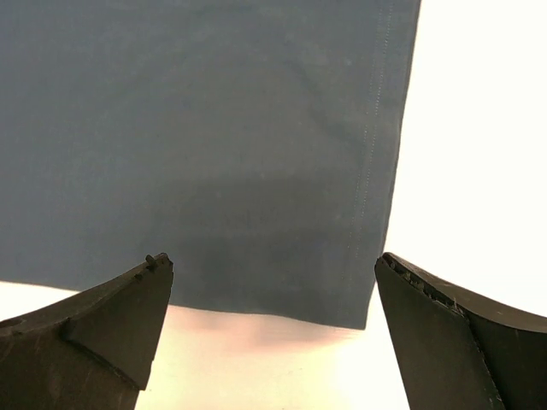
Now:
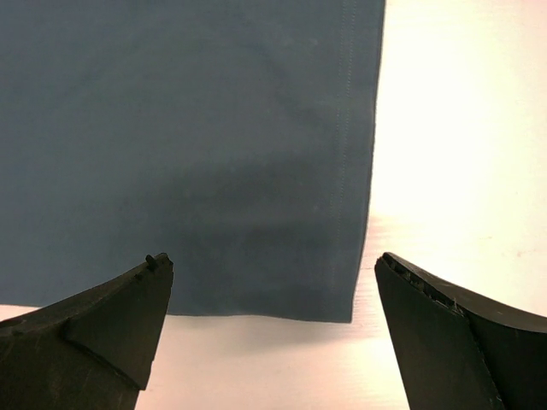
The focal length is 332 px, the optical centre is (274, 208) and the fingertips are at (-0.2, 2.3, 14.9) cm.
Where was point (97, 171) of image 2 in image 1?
[136, 169]
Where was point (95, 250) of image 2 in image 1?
[127, 241]
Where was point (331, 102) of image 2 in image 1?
[359, 118]
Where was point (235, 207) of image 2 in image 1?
[261, 210]
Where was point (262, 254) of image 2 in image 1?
[284, 257]
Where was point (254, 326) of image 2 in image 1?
[270, 325]
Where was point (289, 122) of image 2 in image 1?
[318, 135]
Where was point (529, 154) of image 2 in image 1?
out of view
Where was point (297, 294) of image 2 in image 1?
[314, 297]
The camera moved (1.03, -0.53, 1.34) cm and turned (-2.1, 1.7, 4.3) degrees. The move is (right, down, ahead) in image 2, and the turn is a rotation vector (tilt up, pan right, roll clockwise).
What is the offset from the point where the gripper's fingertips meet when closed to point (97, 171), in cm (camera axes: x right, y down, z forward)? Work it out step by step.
Match in image 1: (136, 169)
Lens distortion: small
Corrected for the turn = (136, 169) rotated by (2.1, -1.7, -4.3) degrees = (121, 167)
Disparity in x = 121 - 97 = 24 px
Pixels from centre = 121 - 274 = -153 px
Depth = (focal length * move right - pixels from centre * move ahead) / disparity = (332 * 1.03 - (-153) * 1.34) / 24 = (341.96 - (-205.02)) / 24 = 546.98 / 24 = 22.8 cm
Right of the camera ≈ -12.3 cm
Down from the camera ≈ -2.6 cm
Offset = (right, down, depth) - fingertips = (-12.3, -2.6, 22.8) - (-0.2, 2.3, 14.9) = (-12.1, -4.9, 7.9) cm
Between the fingers? no
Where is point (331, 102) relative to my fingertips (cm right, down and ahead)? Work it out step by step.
Match in image 1: (359, 118)
Lens distortion: small, but the shift is too small to rely on once the turn is undone
Depth ≈ 20.9 cm
Right of the camera = (x - centre x) * depth / focal length = (331 - 274) * 20.9 / 332 = 3.6 cm
Down from the camera = (y - centre y) * depth / focal length = (102 - 208) * 20.9 / 332 = -6.7 cm
Offset = (right, down, depth) - fingertips = (3.6, -6.7, 20.9) - (-0.2, 2.3, 14.9) = (3.8, -9.0, 6.0) cm
Between the fingers? no
